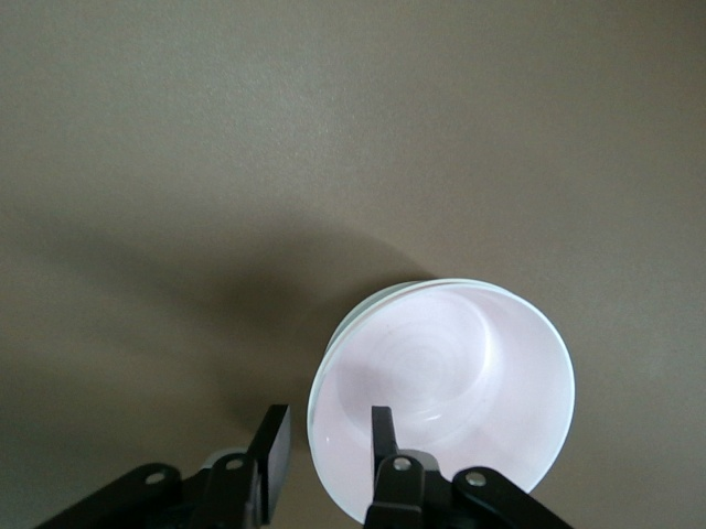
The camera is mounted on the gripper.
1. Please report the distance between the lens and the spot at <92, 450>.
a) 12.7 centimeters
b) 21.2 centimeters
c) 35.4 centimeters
b) 21.2 centimeters
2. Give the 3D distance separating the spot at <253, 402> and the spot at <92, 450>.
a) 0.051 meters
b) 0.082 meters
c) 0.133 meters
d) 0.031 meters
b) 0.082 meters
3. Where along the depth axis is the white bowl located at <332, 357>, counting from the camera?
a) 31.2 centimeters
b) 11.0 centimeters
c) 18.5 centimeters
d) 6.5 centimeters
c) 18.5 centimeters
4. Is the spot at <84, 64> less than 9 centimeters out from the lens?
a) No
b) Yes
a) No
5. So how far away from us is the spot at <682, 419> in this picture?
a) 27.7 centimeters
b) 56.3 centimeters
a) 27.7 centimeters
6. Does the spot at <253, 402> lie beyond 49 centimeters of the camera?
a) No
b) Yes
a) No
